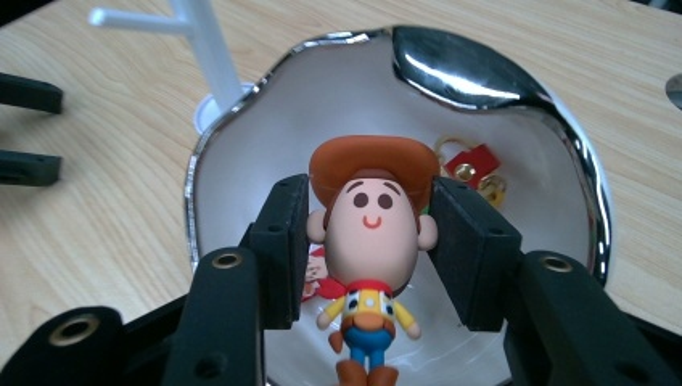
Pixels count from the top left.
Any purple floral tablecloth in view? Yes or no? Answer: No.
